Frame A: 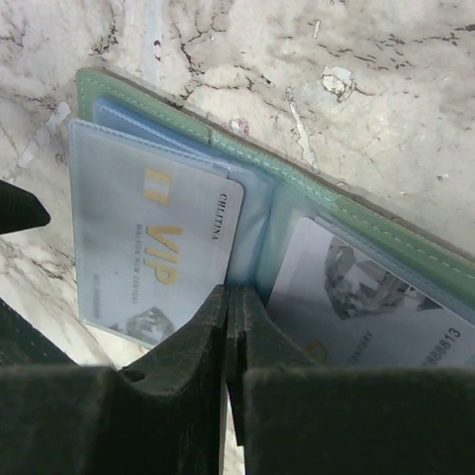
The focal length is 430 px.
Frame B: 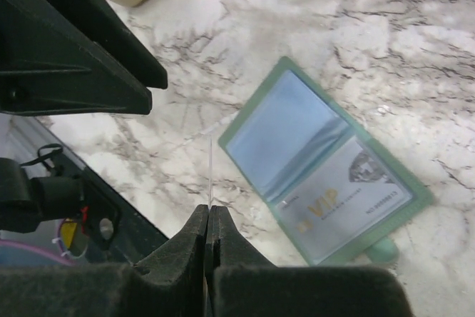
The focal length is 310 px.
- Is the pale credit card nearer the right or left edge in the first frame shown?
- left
